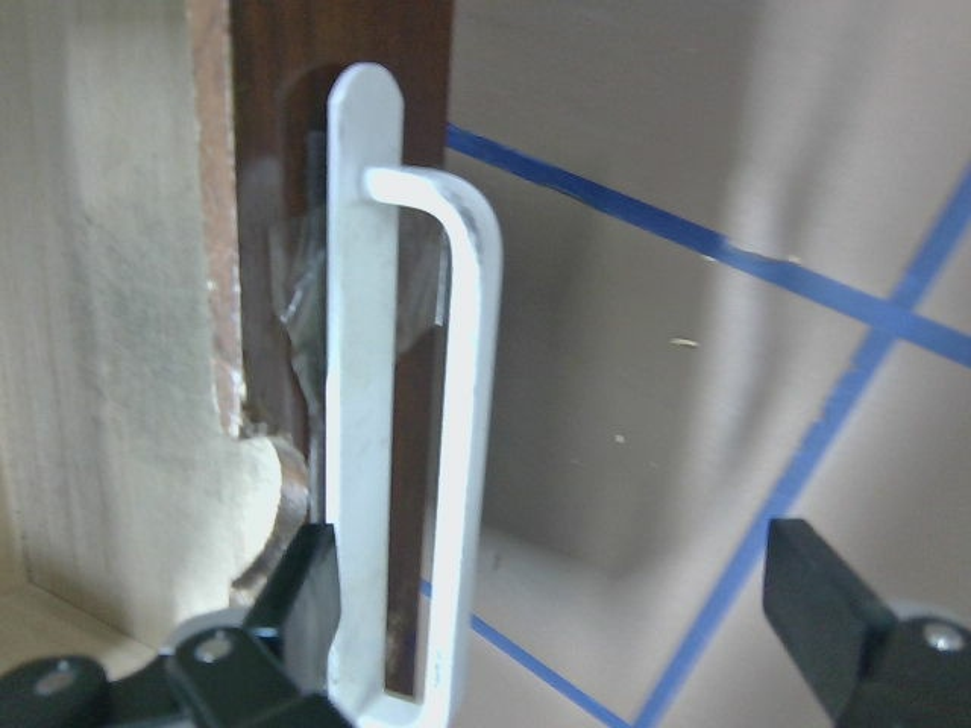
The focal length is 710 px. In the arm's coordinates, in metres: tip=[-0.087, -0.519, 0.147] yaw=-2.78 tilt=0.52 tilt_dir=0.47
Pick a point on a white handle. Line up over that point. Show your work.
White handle: at (472, 455)
Spot straight below the gripper: (718, 375)
Offset right in the picture ≈ -0.020 m
Offset up in the picture ≈ 0.015 m, ignoring height (the point only appears below the landing spot because of the viewpoint)
Picture right, in the arm's axes = (cos(yaw), sin(yaw)) = (cos(-2.78), sin(-2.78)) = (-0.935, -0.354)
Picture up, in the arm's axes = (-sin(yaw), cos(yaw)) = (0.354, -0.935)
Move = offset right × picture right + offset up × picture up = -0.020 × (-0.935, -0.354) + 0.015 × (0.354, -0.935) = (0.024, -0.007) m
Goal = tip + move = (-0.087, -0.519) + (0.024, -0.007) = (-0.063, -0.526) m
Length of the move = √(0.024² + (-0.007)²) = 0.025 m
Lined up before moving (within 0.02 m)? 0.025 ≥ 0.02, so no
